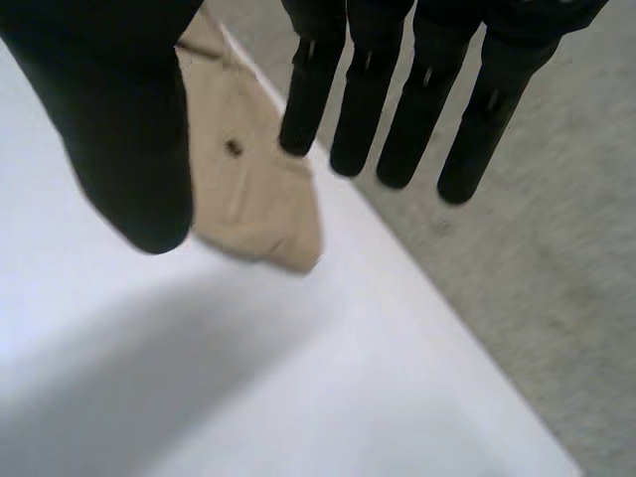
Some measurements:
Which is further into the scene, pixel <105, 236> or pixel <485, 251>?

pixel <485, 251>

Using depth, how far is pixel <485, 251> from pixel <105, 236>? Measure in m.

0.506

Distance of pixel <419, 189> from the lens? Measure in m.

0.617

